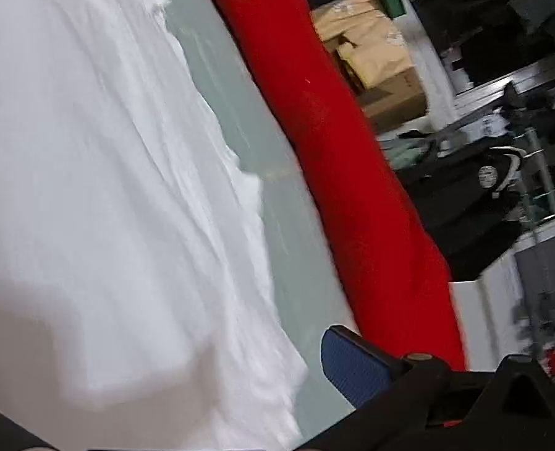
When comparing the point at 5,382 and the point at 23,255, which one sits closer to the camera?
the point at 5,382

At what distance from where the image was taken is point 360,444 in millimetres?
67

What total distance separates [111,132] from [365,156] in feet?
1.60

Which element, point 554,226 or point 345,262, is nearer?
point 345,262

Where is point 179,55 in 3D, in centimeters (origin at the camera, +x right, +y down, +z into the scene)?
(-7.2, -13.1, 33.3)

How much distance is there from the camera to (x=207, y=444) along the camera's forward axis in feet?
0.62

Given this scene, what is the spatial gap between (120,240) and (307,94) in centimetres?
46.6

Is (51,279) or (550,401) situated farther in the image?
(51,279)

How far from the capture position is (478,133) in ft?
6.03

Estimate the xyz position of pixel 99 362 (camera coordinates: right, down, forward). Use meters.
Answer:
(-0.061, 0.049, 0.148)

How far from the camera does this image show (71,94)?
17.9cm

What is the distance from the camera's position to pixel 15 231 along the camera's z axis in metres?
0.13

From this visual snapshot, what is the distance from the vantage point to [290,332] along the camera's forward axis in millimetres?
372

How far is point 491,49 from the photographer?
7.248ft

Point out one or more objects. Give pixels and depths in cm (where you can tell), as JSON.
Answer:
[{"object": "garment", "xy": [303, 74], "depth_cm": 59.7}, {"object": "metal rack", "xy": [550, 179]}]

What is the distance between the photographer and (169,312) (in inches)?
7.72

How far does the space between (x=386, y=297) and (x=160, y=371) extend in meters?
0.49

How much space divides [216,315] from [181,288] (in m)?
0.03
